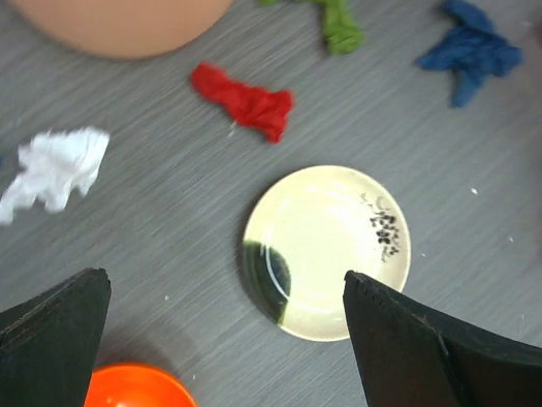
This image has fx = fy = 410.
Query: Moving from the white scrap at (60, 162) to the blue scrap at (473, 50), does the horizontal pixel coordinate increase?
Result: yes
Query: Which would be the incorrect pick if the instruction was 'take the one on the right in this view', the white scrap at (60, 162) or the blue scrap at (473, 50)?
Result: the white scrap
Query: A caption banner slides in from one edge of the photo. From which edge, top or bottom, must it come to cover the blue scrap at (473, 50) before the white scrap at (60, 162)?
Result: top
Query: Cropping away the lower part of the picture bit by bit, which of the white scrap at (60, 162) or the blue scrap at (473, 50) is the last to remain?
Result: the blue scrap
